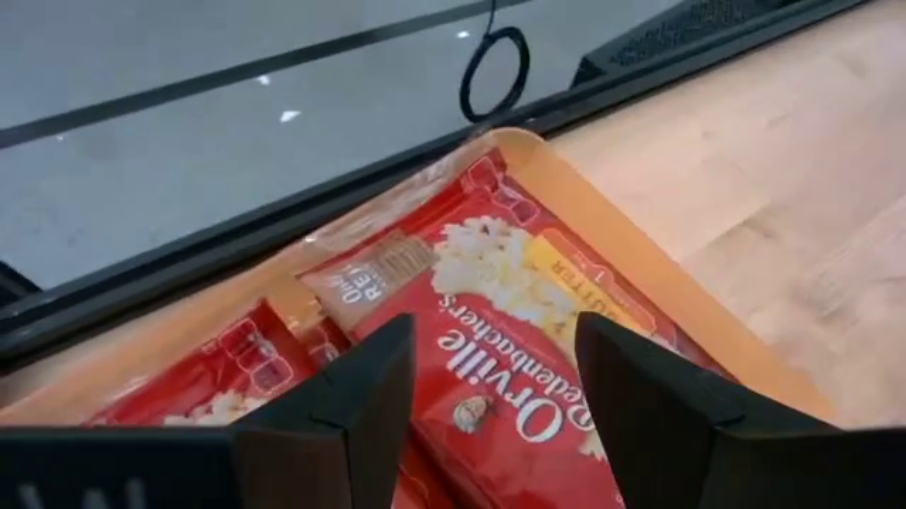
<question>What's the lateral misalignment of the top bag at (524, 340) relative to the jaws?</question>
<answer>1.6 centimetres right</answer>
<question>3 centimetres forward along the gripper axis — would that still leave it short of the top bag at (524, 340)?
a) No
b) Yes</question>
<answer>b</answer>
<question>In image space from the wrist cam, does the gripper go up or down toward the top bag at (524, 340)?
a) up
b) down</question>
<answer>b</answer>
